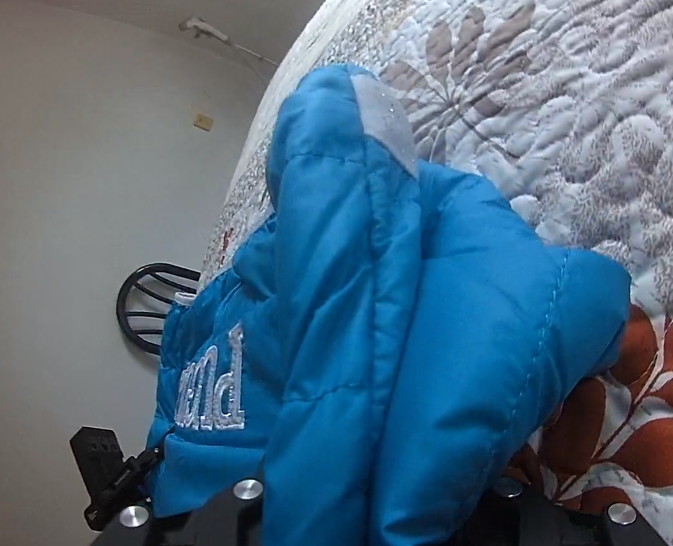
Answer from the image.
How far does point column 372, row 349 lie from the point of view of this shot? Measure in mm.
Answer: 77 mm, roughly.
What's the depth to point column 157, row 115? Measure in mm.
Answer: 1621 mm from the camera.
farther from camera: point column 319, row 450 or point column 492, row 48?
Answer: Point column 492, row 48 sits farther back.
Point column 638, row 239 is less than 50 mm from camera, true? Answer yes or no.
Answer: no
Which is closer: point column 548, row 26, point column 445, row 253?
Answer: It looks like point column 445, row 253 is nearer.
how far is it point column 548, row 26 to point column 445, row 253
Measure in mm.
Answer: About 142 mm apart.
